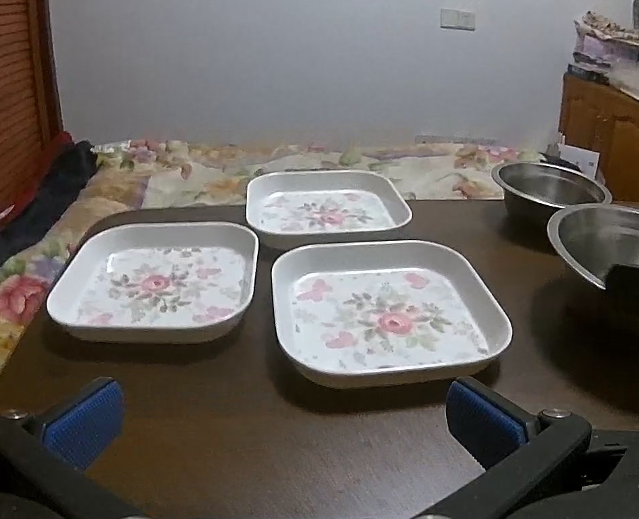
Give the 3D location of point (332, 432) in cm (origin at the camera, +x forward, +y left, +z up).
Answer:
(25.2, -0.7, -9.0)

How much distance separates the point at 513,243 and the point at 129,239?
1.117 ft

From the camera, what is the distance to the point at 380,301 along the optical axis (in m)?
0.35

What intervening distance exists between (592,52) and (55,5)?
232.5cm

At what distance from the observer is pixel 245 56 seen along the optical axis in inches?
76.74

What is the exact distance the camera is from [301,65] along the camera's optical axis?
1.99 m

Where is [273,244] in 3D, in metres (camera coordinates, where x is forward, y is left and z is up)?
(0.421, 0.038, 0.012)

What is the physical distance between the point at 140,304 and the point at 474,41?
6.797 ft

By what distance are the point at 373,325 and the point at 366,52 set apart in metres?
1.90

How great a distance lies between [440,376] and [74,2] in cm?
215.9

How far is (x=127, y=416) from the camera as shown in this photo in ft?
0.83

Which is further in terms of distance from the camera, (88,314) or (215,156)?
(215,156)

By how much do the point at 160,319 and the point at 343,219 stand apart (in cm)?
20.6

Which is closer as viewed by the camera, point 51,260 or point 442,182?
point 51,260

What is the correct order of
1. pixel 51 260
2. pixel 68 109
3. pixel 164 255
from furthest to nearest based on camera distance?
pixel 68 109
pixel 51 260
pixel 164 255

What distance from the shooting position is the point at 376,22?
1.93 metres

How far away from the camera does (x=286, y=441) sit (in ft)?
0.81

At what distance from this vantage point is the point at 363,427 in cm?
25.5

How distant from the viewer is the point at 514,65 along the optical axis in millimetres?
2036

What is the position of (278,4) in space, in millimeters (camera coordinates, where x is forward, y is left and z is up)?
(1856, 155, 1035)

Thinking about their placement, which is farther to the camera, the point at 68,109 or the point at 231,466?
the point at 68,109

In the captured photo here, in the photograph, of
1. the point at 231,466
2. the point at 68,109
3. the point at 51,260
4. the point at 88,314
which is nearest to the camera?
the point at 231,466

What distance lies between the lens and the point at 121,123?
2.03 meters
